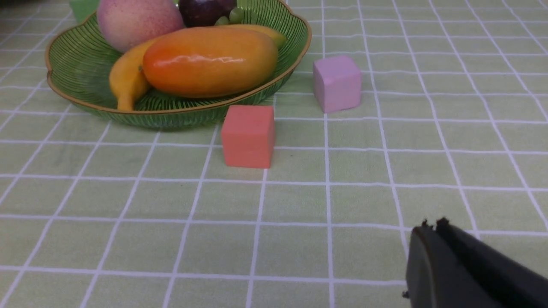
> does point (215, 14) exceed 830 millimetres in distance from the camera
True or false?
false
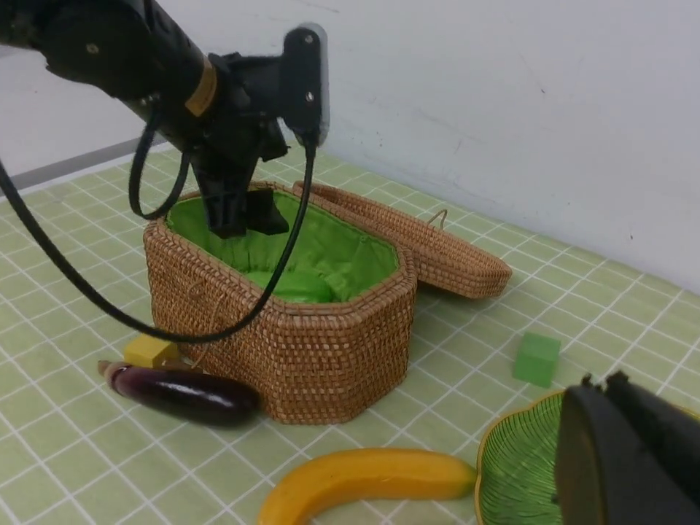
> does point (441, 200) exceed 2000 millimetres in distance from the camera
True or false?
false
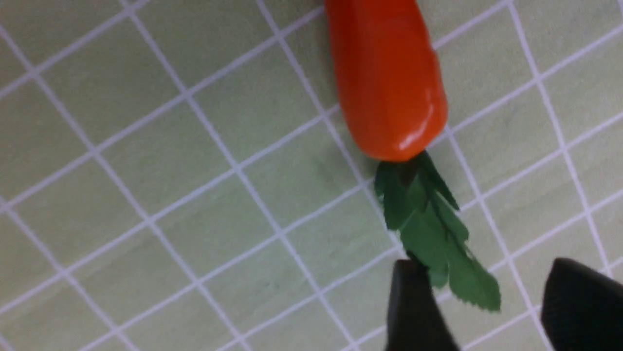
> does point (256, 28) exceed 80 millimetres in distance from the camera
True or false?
true
